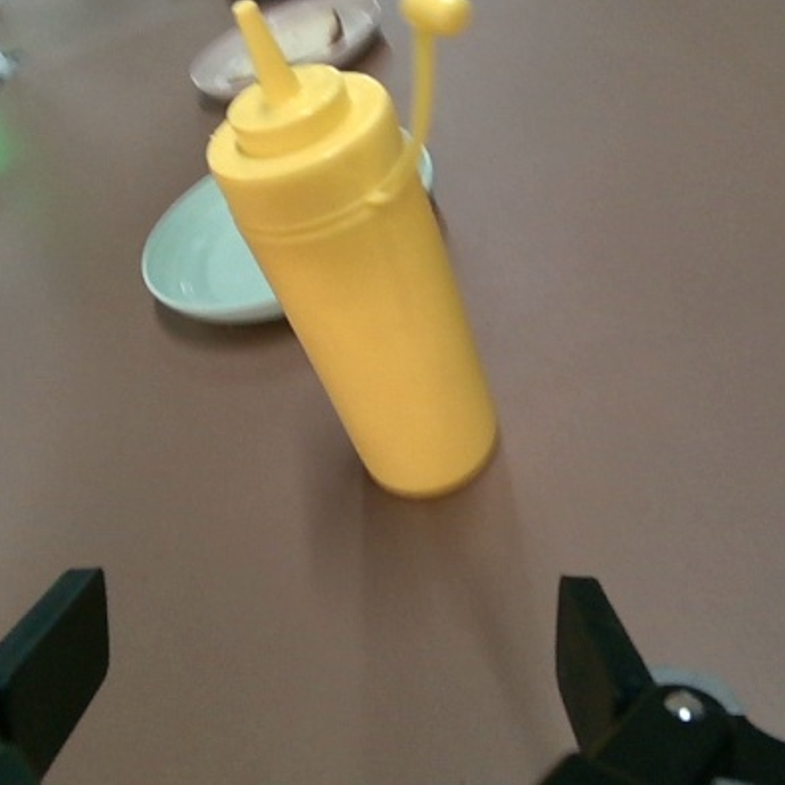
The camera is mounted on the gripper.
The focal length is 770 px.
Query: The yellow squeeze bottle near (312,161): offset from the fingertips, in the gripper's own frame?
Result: 1.0 centimeters to the left / 9.5 centimeters up / 6.1 centimeters forward.
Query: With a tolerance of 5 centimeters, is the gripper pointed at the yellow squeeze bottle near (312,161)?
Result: No.
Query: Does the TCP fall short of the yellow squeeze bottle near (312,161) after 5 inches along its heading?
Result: No.
